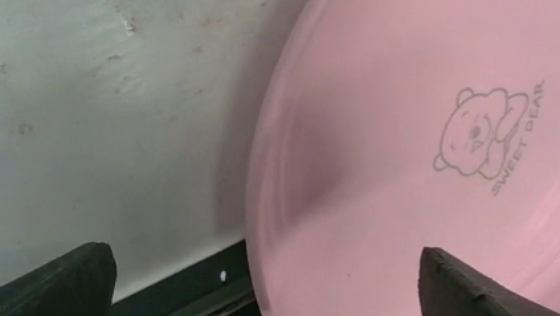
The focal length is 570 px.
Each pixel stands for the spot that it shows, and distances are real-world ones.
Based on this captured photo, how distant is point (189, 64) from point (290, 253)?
64 mm

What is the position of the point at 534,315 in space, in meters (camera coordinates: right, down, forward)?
(0.043, 0.027, 0.095)

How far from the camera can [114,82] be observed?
146 mm

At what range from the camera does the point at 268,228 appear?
0.538 feet

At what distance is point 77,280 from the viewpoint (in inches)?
4.75

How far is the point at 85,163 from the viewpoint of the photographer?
0.491 ft

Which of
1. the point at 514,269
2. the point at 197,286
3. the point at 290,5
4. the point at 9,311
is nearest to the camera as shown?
the point at 9,311

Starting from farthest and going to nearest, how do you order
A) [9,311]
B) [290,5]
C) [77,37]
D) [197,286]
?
[197,286]
[290,5]
[77,37]
[9,311]

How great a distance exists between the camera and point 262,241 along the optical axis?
160mm

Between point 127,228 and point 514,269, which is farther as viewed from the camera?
point 514,269

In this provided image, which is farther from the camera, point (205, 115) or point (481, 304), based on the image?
point (205, 115)

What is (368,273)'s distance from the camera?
20.2 cm

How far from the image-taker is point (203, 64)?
6.08 inches

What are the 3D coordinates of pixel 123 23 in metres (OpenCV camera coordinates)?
(-0.038, -0.033, 0.142)

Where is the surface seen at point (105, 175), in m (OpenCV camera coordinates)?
(-0.047, 0.005, 0.153)

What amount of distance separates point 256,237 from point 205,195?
22mm

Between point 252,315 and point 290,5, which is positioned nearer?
point 290,5

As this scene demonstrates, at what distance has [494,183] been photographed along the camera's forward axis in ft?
0.711

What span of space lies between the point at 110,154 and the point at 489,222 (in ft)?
0.486

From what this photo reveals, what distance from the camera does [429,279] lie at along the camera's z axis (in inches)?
5.18

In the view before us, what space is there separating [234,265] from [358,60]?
2.97 inches

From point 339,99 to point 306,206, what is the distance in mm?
35

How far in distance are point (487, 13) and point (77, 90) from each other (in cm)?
12.8
